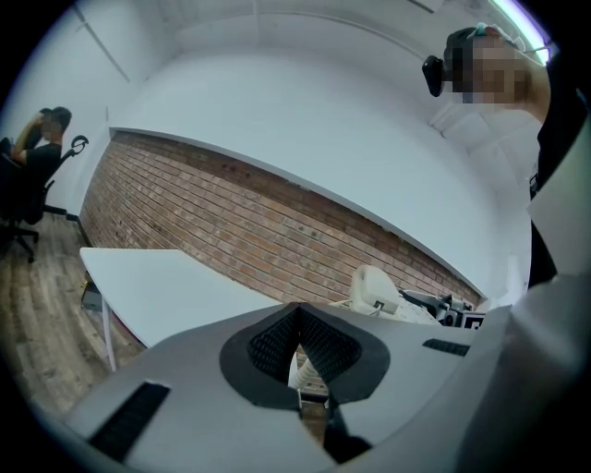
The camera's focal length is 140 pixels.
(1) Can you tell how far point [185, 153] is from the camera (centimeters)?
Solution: About 79.0 centimeters.
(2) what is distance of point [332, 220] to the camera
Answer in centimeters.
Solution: About 82.2 centimeters.
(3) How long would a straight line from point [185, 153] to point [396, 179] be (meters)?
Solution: About 1.475 meters.
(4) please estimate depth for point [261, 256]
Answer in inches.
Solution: About 30.5 inches.
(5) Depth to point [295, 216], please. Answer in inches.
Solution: About 31.9 inches.
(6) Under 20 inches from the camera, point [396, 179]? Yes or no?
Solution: No.
